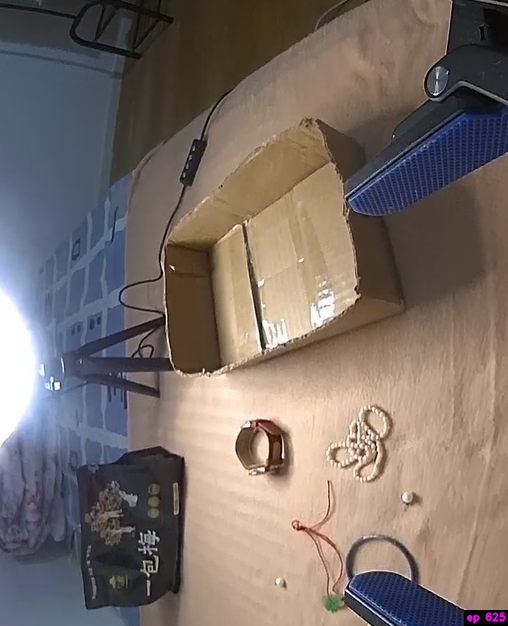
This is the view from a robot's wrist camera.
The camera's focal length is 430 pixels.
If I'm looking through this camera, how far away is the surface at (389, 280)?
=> 0.307 meters
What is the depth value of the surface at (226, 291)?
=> 0.493 meters
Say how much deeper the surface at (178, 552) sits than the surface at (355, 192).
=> 0.438 meters
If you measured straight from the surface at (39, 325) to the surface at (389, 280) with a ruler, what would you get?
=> 1.414 meters
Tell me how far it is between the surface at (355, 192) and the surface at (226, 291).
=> 0.391 meters
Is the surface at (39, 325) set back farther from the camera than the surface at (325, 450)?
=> yep
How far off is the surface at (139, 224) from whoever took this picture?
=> 0.729 meters
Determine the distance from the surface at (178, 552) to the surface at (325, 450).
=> 0.338 meters
